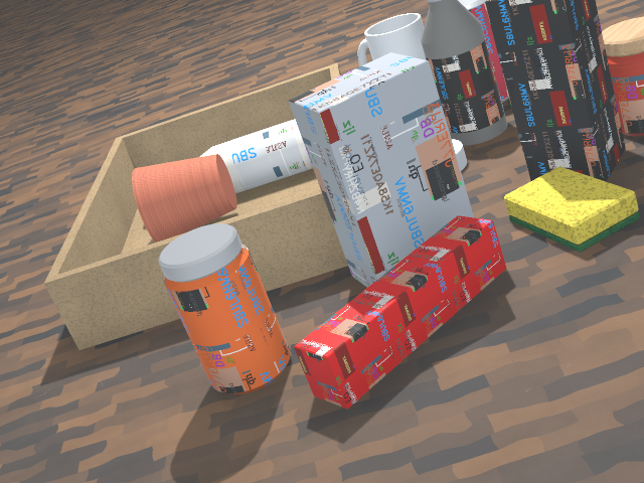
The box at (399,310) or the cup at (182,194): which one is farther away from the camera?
The cup, by depth.
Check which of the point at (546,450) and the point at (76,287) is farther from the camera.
I'd go with the point at (76,287).
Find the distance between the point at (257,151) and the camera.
1055mm.
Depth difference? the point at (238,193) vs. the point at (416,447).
I'd say 495mm.
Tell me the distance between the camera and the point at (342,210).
Close to 763mm.
